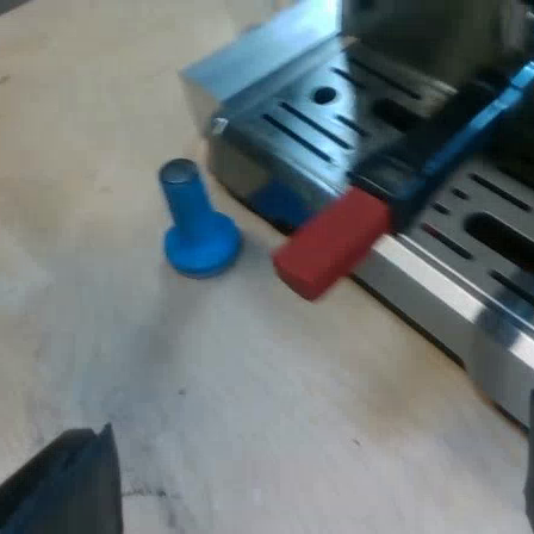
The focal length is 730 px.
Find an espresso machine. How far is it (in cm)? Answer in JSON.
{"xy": [531, 298], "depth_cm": 36.4}
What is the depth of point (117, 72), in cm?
62.2
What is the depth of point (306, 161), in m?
0.44
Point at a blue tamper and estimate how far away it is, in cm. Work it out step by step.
Position in the image: (197, 227)
Opposite edges: (197, 165), (205, 277)
Size in pixels = √((205 − 197)² + (277 − 165)²) = 112 px
Actual size ≈ 7.3 cm
Distance = focal length × actual size ÷ size in pixels = 730 × 7.3 ÷ 112 = 47.6 cm
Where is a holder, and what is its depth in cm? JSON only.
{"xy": [330, 242], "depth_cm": 27.1}
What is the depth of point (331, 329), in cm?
43.5
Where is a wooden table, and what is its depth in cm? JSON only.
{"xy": [54, 143], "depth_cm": 57.2}
